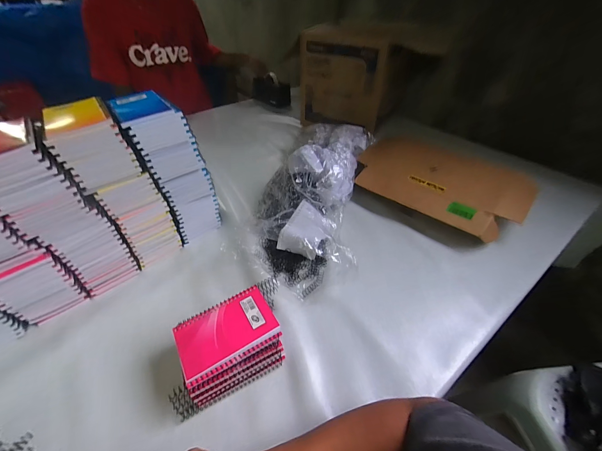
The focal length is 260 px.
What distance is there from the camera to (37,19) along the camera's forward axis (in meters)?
1.366

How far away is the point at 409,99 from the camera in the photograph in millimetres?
1129

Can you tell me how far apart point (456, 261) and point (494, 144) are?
2.324ft

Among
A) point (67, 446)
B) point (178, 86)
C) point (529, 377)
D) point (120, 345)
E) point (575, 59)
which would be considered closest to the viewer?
point (67, 446)

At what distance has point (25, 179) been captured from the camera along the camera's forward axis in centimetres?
34.4

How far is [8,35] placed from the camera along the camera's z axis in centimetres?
132.5

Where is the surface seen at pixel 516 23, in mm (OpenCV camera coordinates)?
(647, -609, 813)

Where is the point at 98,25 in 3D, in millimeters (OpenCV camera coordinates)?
(-687, -680, 888)

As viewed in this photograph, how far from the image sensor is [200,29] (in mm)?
1095

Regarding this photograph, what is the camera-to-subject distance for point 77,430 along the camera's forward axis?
339mm

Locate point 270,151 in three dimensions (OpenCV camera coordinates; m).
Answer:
(-0.110, -0.261, 0.931)

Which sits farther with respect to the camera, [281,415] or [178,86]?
[178,86]

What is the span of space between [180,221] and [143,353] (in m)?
0.248

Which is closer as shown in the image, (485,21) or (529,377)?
(529,377)

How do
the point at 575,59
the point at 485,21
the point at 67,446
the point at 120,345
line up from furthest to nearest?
the point at 485,21
the point at 575,59
the point at 120,345
the point at 67,446

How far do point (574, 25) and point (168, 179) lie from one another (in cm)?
107.2

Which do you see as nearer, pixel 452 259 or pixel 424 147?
pixel 452 259

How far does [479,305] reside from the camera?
0.471m

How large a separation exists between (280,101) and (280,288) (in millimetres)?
956

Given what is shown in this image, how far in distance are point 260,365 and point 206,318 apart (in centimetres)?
10.1

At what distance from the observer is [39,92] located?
1453mm

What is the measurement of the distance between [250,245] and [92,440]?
1.184 feet

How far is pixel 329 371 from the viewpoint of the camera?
38.3cm
